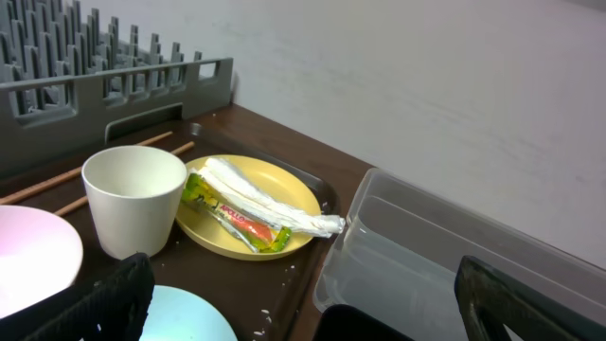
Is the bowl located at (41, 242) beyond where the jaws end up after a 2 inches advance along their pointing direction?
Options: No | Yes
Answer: Yes
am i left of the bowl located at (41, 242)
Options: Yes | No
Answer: No
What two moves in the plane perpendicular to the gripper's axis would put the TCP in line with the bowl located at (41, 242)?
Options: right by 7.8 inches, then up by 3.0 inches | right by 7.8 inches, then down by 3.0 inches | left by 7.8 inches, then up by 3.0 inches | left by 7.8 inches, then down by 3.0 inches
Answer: left by 7.8 inches, then down by 3.0 inches
